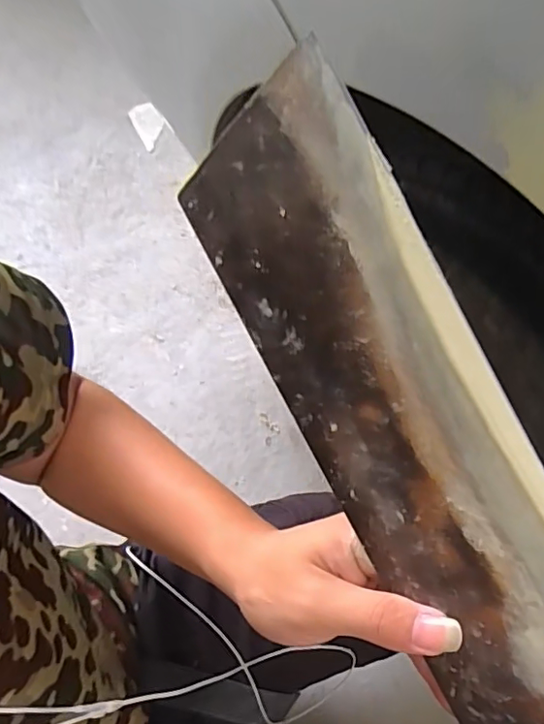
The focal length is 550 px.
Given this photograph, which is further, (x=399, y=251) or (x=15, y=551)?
(x=15, y=551)

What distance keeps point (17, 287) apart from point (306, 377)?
22.6 cm

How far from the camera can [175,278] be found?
1140 mm

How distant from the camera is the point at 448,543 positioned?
0.677 ft

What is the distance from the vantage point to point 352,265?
0.21m

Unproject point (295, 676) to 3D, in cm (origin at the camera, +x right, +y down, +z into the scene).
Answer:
(2.6, 32.1, 52.1)

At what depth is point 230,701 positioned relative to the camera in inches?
18.38

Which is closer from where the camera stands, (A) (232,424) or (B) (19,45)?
(A) (232,424)

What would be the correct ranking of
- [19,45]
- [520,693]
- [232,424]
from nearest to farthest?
[520,693]
[232,424]
[19,45]

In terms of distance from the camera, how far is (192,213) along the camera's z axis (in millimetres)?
262

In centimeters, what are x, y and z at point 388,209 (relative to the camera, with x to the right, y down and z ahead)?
(4.3, -5.2, 20.1)

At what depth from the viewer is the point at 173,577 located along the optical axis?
1.684ft

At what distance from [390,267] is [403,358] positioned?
33 millimetres

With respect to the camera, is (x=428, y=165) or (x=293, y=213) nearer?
(x=293, y=213)

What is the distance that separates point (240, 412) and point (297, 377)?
0.76 m

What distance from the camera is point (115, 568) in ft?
1.69

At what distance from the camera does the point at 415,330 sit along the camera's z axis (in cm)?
20.1

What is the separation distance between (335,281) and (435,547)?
0.11 m

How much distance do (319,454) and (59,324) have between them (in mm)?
232

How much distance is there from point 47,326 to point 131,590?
10.15 inches

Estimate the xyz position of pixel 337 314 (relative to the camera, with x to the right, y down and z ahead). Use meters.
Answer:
(0.028, -0.017, 0.222)

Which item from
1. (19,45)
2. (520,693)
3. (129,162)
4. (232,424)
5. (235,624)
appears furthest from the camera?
(19,45)

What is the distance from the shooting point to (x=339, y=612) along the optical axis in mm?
222
